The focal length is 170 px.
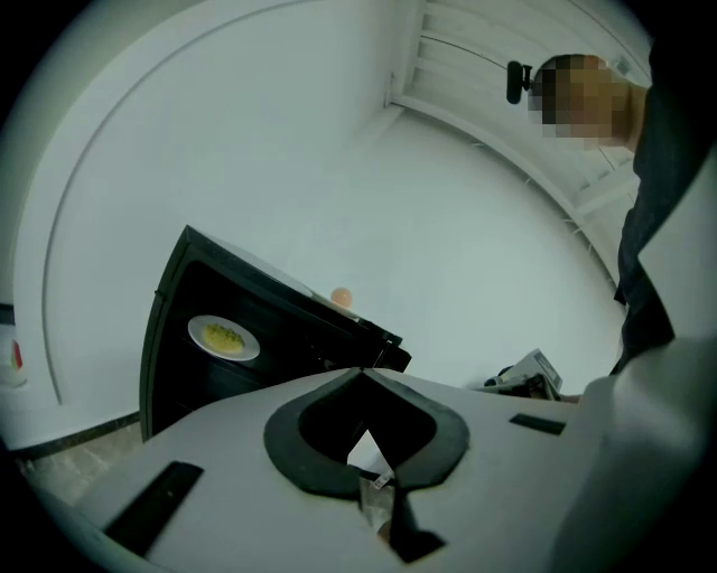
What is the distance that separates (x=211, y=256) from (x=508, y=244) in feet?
5.153

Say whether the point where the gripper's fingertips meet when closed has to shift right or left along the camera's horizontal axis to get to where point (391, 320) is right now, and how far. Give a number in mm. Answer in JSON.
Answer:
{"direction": "right", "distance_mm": 167}

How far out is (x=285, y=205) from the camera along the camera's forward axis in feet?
2.932

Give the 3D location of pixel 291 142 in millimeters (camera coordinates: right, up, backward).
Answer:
(-322, 679, -620)

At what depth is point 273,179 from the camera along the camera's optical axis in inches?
26.10

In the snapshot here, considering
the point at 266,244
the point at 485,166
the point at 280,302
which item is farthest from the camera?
the point at 485,166

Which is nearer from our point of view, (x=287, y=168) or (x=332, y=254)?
(x=287, y=168)

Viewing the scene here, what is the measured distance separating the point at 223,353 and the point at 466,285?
3.833 feet

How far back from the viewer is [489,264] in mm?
984

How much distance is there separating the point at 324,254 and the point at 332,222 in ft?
0.694

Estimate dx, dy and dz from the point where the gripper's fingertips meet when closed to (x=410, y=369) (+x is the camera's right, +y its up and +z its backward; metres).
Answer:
(0.284, -0.434, -0.794)

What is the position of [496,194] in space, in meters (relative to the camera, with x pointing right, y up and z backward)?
(1.118, 0.760, -1.060)

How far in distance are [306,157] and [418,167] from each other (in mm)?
800

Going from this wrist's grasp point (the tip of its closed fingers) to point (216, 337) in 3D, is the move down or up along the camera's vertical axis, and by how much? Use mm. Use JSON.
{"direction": "down", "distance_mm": 45}

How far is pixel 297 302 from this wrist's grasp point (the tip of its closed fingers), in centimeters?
17.0

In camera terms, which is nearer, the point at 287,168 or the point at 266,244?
the point at 287,168

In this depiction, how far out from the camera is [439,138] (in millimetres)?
1119

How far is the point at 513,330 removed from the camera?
93.6 centimetres

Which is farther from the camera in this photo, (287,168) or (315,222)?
(315,222)

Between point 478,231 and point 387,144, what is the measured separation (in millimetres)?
944

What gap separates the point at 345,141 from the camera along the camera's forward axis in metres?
1.004

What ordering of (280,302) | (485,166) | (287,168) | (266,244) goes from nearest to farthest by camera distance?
(280,302)
(287,168)
(266,244)
(485,166)

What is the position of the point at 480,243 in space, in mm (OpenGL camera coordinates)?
(819, 296, -1000)

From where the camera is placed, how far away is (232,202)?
53.6 cm

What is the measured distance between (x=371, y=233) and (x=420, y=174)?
2.041 feet

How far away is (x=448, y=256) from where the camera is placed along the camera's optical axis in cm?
98.2

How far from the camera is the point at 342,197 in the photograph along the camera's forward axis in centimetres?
100.2
